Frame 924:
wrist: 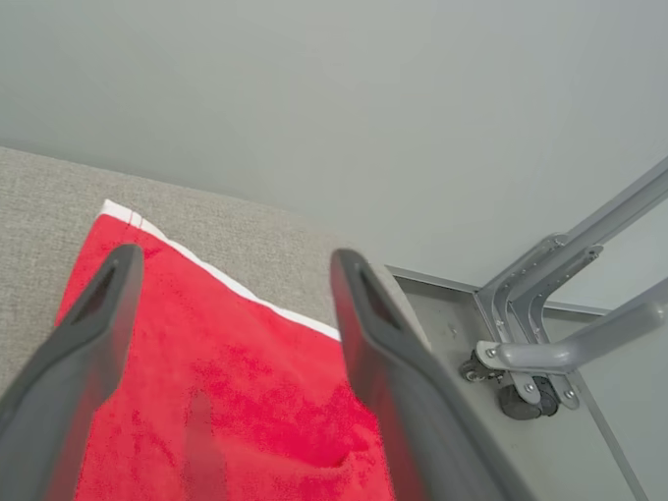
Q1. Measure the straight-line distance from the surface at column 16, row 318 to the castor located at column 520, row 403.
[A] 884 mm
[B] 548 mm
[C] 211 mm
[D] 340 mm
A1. [A]

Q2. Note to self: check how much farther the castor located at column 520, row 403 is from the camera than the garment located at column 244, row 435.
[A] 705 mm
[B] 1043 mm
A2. [A]

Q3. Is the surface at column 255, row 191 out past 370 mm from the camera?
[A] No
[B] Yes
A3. [B]

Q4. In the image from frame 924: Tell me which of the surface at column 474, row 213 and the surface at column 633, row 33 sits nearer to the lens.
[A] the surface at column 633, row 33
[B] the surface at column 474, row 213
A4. [A]

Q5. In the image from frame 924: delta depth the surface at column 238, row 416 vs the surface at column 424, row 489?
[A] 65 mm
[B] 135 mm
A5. [B]

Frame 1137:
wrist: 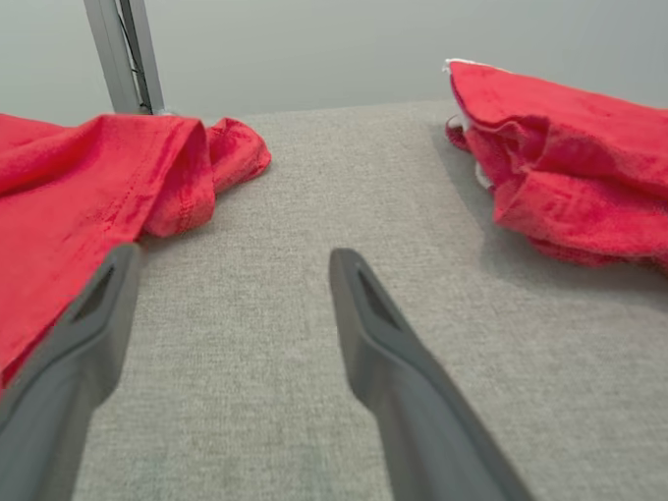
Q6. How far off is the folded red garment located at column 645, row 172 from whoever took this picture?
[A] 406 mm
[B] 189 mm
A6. [B]

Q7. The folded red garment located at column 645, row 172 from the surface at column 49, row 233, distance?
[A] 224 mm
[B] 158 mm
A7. [A]

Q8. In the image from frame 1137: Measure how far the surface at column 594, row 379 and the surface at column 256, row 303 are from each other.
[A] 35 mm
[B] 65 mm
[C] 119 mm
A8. [C]

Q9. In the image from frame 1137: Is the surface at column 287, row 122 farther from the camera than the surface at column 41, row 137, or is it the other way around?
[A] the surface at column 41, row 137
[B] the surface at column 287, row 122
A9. [B]

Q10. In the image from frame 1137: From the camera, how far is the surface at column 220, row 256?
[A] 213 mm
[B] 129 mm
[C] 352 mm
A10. [A]

